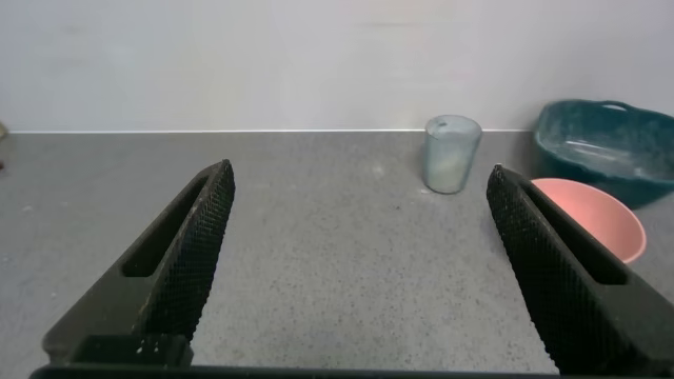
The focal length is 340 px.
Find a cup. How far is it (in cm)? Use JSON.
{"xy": [453, 155], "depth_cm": 51.4}
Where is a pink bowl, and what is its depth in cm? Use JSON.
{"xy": [596, 215], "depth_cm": 44.6}
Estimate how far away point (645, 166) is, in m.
0.552
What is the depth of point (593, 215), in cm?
44.8
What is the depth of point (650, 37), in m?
0.557
